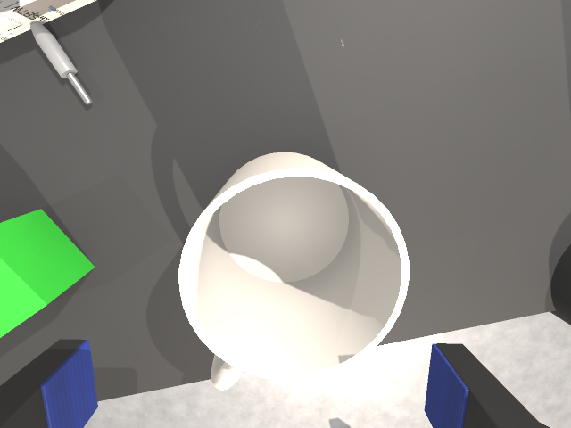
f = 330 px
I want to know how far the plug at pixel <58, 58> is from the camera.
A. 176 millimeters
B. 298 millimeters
A. 176 millimeters
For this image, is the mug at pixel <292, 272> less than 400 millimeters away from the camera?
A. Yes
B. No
A. Yes
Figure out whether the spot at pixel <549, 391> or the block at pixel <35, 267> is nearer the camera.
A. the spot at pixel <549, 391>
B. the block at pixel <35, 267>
B. the block at pixel <35, 267>
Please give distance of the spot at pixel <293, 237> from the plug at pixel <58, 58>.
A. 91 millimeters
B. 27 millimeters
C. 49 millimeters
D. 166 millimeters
D. 166 millimeters
